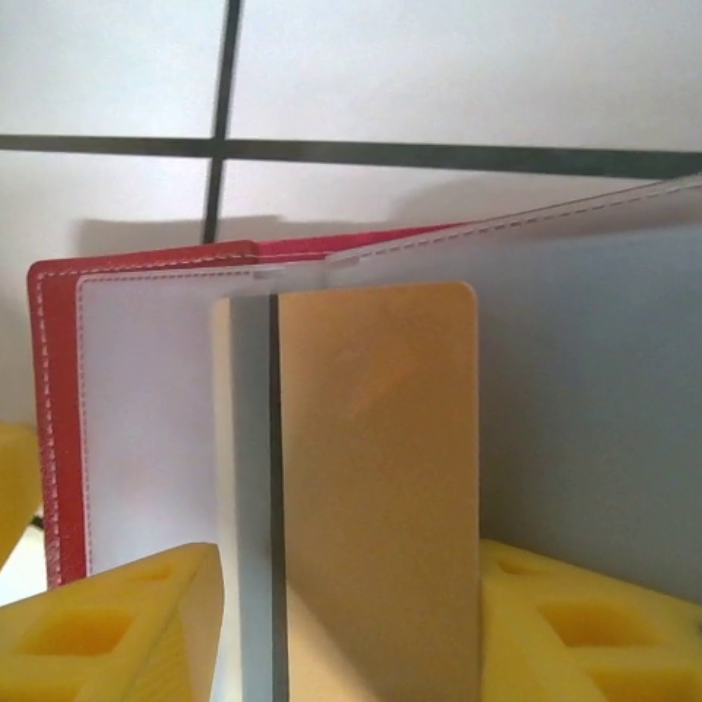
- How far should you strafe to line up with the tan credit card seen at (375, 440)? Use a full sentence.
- The lateral move that lines the hand up with the tan credit card seen at (375, 440) is 0.5cm right.
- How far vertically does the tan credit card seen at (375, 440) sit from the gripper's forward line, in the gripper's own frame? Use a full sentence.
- The up/down offset of the tan credit card seen at (375, 440) from the tool axis, in the gripper frame, is 2.5cm up.
